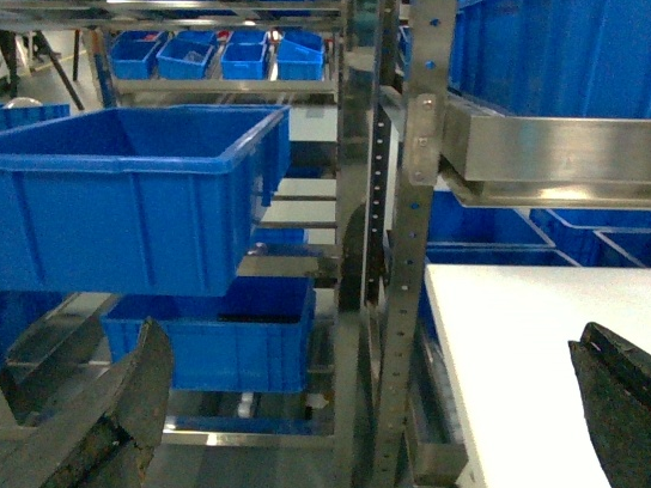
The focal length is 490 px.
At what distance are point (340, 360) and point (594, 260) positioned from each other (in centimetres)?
75.8

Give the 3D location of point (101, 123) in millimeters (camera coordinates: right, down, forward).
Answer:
(-415, -223, 900)

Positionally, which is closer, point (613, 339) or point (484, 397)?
point (613, 339)

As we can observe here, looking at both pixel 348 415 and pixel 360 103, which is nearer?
pixel 360 103

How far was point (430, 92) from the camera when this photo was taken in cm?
61.6

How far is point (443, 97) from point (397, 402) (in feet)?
1.867

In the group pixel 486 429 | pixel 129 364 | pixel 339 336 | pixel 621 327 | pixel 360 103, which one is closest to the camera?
pixel 129 364

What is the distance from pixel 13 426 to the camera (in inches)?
37.03

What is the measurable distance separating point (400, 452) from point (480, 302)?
2.383 feet

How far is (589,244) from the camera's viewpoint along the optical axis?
1207mm

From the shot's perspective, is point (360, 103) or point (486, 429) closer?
point (486, 429)

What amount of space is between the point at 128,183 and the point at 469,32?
24.54 inches

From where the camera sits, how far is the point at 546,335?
501mm

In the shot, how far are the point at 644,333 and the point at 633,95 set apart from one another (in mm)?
252

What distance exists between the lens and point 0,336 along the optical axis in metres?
1.100

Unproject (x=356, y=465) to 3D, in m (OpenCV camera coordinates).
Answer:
(0.071, 0.518, 1.130)

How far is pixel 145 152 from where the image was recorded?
3.184 ft

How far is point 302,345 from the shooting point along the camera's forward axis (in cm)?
98.1

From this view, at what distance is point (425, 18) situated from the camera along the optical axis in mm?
572

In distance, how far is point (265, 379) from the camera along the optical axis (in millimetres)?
1004

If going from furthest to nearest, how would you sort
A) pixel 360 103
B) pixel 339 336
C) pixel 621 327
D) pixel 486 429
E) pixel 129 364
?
pixel 339 336 > pixel 360 103 > pixel 621 327 > pixel 486 429 > pixel 129 364

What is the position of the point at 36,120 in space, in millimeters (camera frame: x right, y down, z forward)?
(-685, -294, 1154)

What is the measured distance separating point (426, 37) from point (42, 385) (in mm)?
994
